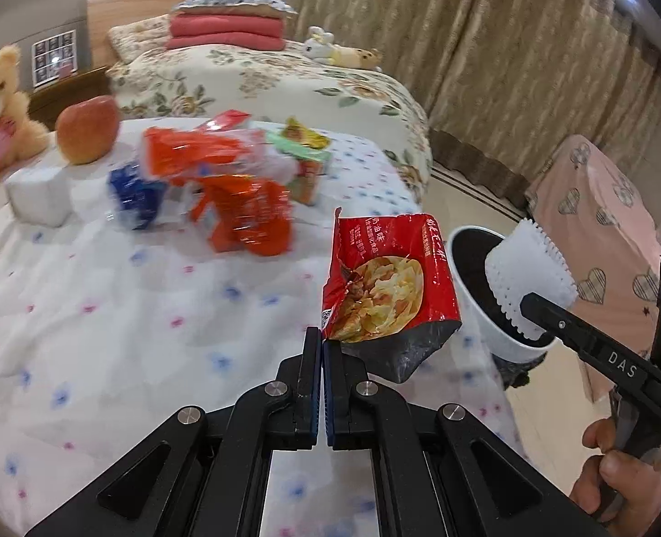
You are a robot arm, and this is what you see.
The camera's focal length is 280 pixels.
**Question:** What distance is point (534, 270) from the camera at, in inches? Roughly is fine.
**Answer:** Somewhere near 6 inches.

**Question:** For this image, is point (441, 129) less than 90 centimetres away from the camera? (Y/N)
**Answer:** N

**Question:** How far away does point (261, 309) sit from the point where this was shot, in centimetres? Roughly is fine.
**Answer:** It's about 17 centimetres away.

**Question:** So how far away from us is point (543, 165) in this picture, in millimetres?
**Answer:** The camera is 1536 millimetres from point (543, 165).

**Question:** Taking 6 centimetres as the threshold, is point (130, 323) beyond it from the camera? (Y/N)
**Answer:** Y

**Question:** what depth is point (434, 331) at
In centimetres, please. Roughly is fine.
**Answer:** I'd say 11 centimetres.

